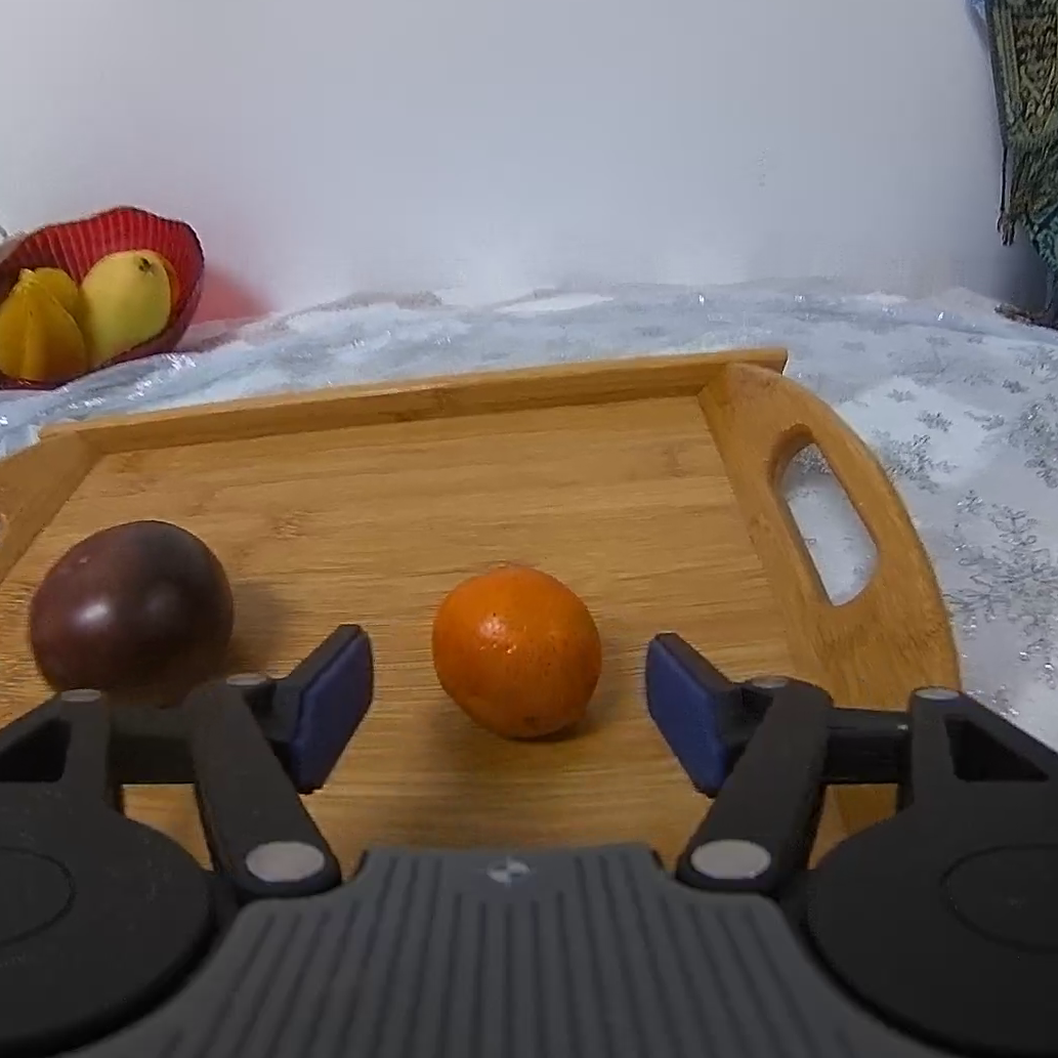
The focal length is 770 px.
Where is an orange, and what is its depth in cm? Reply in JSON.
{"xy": [518, 651], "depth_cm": 16.1}
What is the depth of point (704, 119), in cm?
58.7
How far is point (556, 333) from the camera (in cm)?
47.2
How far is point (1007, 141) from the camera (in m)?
0.51
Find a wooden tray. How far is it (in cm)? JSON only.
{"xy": [818, 411], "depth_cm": 25.0}
